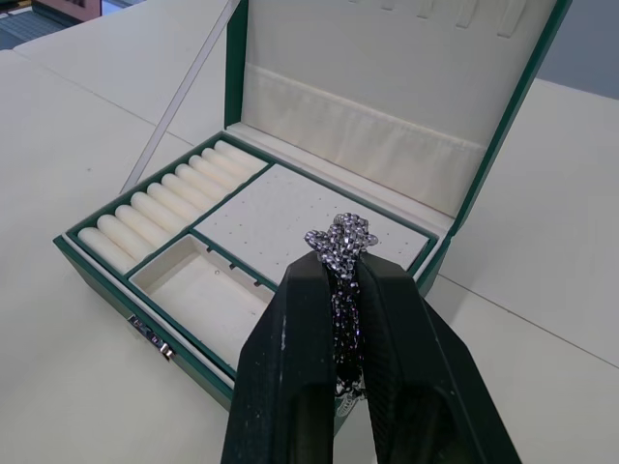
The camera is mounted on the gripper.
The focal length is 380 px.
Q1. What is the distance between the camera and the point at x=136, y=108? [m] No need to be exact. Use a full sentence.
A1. In camera coordinates, the point at x=136, y=108 has a depth of 0.48 meters.

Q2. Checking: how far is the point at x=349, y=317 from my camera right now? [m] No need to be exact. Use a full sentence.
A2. Seen from the camera, the point at x=349, y=317 lies at a depth of 0.08 meters.

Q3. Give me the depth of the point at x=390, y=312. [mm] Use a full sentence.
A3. Relative to the camera, the point at x=390, y=312 sits at a depth of 68 millimeters.

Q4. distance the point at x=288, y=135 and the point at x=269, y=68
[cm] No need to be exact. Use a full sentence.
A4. The point at x=288, y=135 and the point at x=269, y=68 sit about 6 centimeters from each other.

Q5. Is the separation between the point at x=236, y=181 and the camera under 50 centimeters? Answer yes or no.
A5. Yes.

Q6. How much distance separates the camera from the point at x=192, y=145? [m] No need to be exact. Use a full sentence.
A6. The camera is separated from the point at x=192, y=145 by 0.41 meters.

